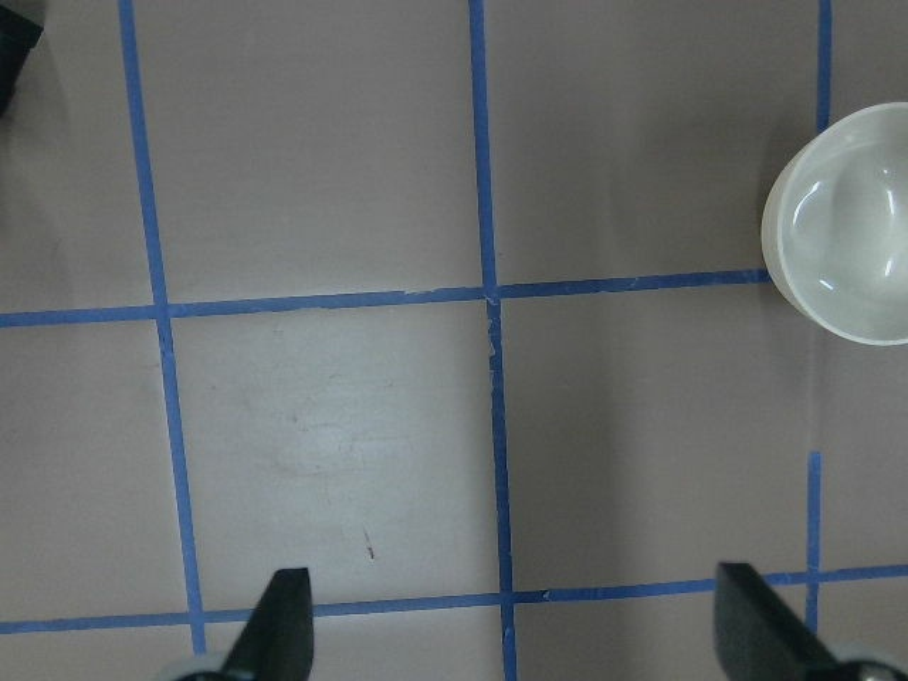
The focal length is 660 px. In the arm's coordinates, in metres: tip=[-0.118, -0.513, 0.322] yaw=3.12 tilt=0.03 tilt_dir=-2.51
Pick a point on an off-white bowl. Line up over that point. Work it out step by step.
Off-white bowl: pixel (837, 206)
Going straight down, the gripper lands at: (466, 380)
Error right in the picture ≈ 0.269 m
Error up in the picture ≈ 0.120 m
Picture right, in the arm's axes = (cos(yaw), sin(yaw)) = (cos(3.12), sin(3.12)) = (-1.000, 0.022)
Picture up, in the arm's axes = (-sin(yaw), cos(yaw)) = (-0.022, -1.000)
Move = error right × picture right + error up × picture up = 0.269 × (-1.000, 0.022) + 0.120 × (-0.022, -1.000) = (-0.272, -0.114) m
Target = tip + move = (-0.118, -0.513) + (-0.272, -0.114) = (-0.390, -0.627) m
Length of the move = √((-0.272)² + (-0.114)²) = 0.295 m
Lined up to begin with (within 0.02 m)? 0.295 ≥ 0.02, so no
